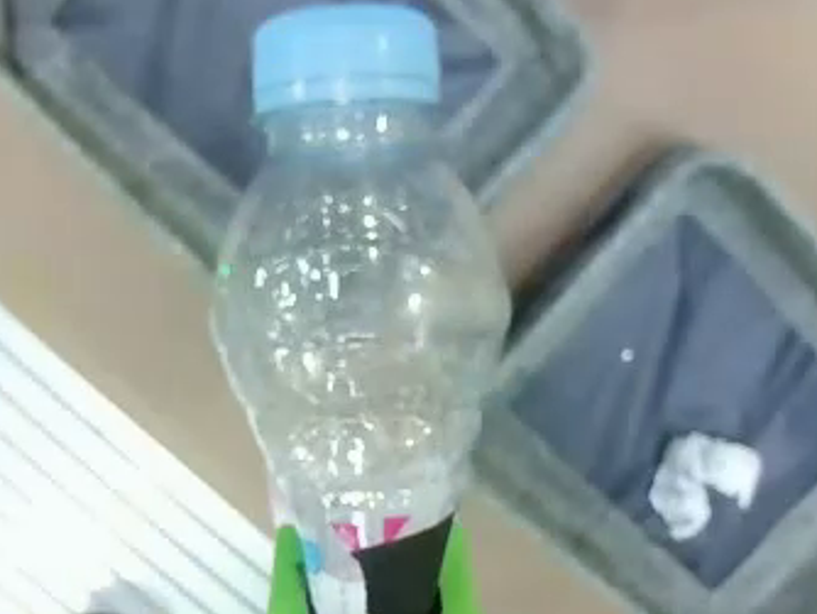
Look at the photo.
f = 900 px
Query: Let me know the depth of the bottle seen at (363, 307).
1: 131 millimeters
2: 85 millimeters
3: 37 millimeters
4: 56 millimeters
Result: 1: 131 millimeters
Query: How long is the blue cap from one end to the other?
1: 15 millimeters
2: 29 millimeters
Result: 2: 29 millimeters
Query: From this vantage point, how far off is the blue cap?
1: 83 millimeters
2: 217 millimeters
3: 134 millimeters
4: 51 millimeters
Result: 3: 134 millimeters
